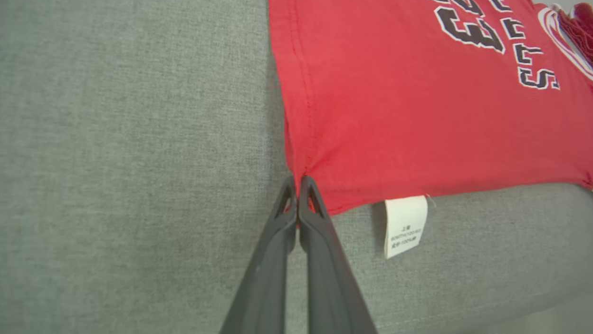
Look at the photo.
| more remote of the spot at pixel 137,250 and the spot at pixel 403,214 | the spot at pixel 403,214 |
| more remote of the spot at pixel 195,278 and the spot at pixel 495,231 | the spot at pixel 495,231 |
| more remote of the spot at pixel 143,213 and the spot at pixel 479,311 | the spot at pixel 479,311 |
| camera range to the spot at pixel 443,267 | 5.0 inches |
